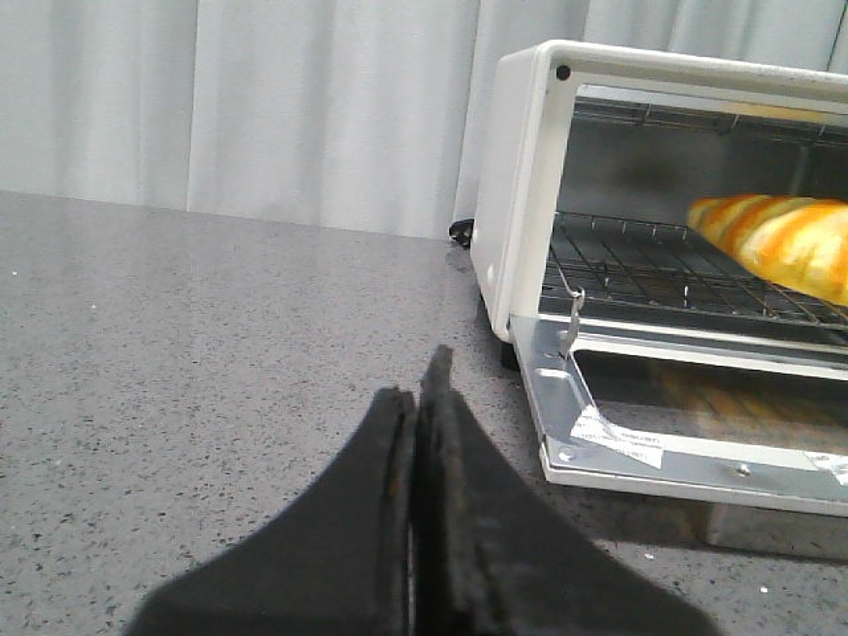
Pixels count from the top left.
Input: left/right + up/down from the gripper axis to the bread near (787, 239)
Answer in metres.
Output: 0.220 metres to the right, 0.037 metres down
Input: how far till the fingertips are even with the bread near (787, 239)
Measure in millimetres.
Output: 279 millimetres
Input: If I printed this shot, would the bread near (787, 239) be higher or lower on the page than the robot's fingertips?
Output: higher
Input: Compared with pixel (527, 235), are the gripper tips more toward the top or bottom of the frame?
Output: bottom
